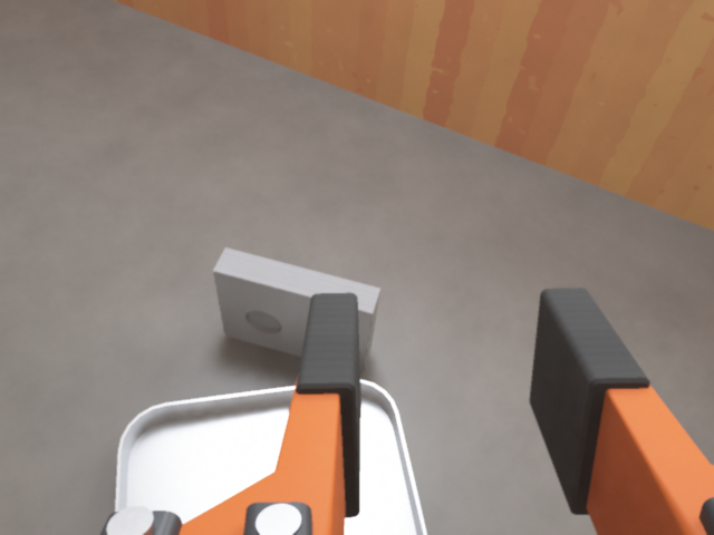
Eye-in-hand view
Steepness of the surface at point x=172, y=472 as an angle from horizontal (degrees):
0
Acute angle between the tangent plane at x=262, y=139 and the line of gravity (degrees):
90
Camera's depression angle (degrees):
52
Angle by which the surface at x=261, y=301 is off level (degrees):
90
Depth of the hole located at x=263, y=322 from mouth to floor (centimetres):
0.5
